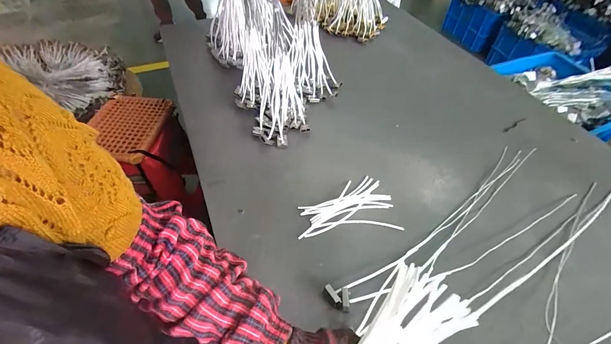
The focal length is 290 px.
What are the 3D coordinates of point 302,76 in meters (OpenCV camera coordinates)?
(-0.008, -0.288, 0.860)

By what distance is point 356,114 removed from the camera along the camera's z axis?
1.000 metres

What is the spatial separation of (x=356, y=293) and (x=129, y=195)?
0.389 meters

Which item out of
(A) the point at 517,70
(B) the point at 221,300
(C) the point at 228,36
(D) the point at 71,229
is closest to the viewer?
(D) the point at 71,229

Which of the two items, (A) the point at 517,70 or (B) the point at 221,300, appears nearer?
(B) the point at 221,300

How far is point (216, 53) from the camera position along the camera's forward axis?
1.037m

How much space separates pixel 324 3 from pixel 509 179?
41.86 inches

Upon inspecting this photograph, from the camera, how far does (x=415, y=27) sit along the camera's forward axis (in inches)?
47.73

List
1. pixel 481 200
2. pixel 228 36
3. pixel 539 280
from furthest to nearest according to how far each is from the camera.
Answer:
pixel 228 36 → pixel 481 200 → pixel 539 280

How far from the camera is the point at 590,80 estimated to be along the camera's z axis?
47.10 inches

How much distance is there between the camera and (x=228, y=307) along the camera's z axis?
0.319 metres

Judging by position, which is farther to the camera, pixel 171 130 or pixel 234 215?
pixel 171 130

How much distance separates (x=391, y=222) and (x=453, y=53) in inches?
30.79

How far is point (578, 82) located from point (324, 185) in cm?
130.7

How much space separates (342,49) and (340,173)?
0.712 metres

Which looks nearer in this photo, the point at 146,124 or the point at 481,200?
the point at 481,200

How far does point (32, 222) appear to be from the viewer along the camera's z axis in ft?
0.572

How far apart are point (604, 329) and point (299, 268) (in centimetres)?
51.2

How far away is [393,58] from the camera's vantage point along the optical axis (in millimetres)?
1151

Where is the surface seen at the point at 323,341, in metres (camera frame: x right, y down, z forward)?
(0.021, 0.196, 0.330)

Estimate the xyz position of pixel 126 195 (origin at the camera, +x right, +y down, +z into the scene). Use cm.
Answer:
(-17.4, 2.2, 27.8)

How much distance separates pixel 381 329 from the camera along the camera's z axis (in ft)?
1.139

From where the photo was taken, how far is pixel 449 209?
0.623 metres
